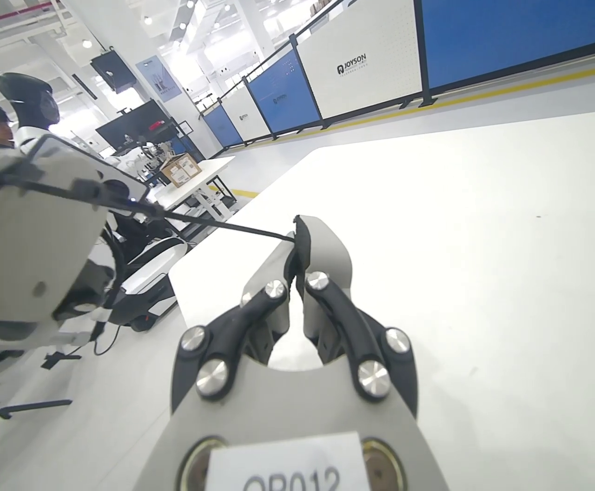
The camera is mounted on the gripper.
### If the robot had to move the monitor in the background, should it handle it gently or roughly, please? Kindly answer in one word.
Gently

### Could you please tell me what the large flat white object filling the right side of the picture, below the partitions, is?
It is a white tabletop.

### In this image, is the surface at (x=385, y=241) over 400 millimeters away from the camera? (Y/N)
N

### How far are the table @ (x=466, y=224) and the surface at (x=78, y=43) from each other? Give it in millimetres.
around 5283 millimeters

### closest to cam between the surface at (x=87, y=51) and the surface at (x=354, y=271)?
the surface at (x=354, y=271)

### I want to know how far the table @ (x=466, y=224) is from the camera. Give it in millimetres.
around 250 millimeters

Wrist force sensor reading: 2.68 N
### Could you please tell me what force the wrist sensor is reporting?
The wrist force sensor is reporting 2.68 N.

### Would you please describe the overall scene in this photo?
A gripper with grey fingers and black linkages reaches over a white surface in a bright indoor workspace. Blue and white partitions stand along the far side, and other robotic equipment is visible on the left. Further back there are a desk, a monitor and a cardboard box.

